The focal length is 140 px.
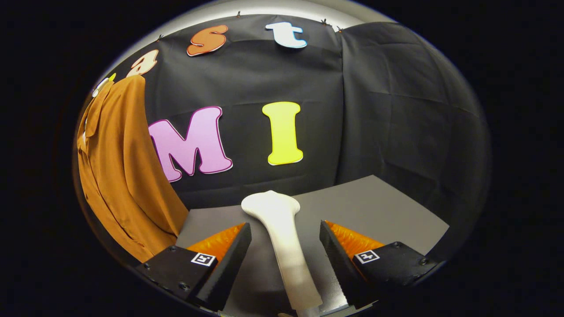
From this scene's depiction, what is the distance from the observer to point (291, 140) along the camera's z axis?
26.99 inches

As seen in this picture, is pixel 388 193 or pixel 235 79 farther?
pixel 235 79

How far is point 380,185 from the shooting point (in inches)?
12.79

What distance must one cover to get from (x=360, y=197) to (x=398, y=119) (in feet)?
1.802

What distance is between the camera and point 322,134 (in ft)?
2.413

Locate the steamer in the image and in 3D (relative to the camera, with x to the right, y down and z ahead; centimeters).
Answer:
[282,237], at (-0.4, 11.5, 17.4)

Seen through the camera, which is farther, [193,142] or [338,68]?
[338,68]

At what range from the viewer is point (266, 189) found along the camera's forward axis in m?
0.736

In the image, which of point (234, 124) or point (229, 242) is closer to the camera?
point (229, 242)

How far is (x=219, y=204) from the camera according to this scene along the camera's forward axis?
67.1 cm

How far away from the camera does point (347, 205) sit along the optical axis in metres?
0.272

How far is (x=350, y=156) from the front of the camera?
0.812 metres

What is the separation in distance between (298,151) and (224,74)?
0.555 metres

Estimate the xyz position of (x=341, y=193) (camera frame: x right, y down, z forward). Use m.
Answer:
(0.130, 0.076, 0.311)

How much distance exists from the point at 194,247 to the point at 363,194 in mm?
338

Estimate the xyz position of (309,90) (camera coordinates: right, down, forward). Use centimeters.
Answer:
(11.7, -41.5, 61.6)

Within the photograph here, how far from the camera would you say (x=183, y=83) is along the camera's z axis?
398 mm

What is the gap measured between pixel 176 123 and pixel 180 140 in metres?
0.086
